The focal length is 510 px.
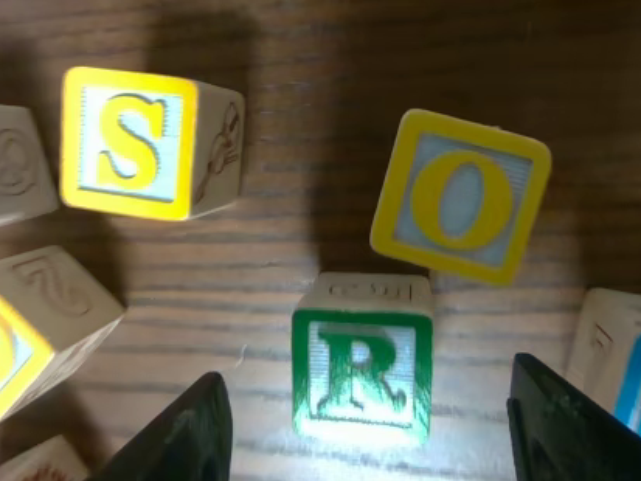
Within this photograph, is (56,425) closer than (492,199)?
No

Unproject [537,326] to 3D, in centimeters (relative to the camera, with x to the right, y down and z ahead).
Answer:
(5.7, 2.3, 12.8)

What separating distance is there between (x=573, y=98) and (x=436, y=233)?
2.11 inches

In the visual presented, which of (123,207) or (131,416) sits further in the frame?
(131,416)

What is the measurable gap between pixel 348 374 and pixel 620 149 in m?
0.084

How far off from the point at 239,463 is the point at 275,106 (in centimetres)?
10.4

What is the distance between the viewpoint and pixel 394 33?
0.401ft

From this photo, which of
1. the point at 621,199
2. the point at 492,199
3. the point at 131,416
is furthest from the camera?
the point at 131,416

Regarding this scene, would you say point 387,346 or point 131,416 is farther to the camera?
point 131,416

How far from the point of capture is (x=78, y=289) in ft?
0.465

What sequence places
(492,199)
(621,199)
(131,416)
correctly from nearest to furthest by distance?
(492,199)
(621,199)
(131,416)

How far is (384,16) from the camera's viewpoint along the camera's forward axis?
0.400 ft

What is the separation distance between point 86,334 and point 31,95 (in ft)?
0.225

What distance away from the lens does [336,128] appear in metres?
0.129

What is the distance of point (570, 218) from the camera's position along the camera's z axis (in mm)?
122

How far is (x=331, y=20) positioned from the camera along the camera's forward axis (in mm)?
125

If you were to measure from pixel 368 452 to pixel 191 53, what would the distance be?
12.0 centimetres

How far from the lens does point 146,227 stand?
14.5cm

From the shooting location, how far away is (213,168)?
11.8 centimetres

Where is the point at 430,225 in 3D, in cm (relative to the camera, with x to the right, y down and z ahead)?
(2.2, -0.3, 9.9)

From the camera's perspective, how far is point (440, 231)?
0.099 m

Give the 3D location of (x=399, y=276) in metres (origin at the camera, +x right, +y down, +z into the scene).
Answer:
(0.021, 0.009, 0.129)

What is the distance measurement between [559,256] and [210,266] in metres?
0.093
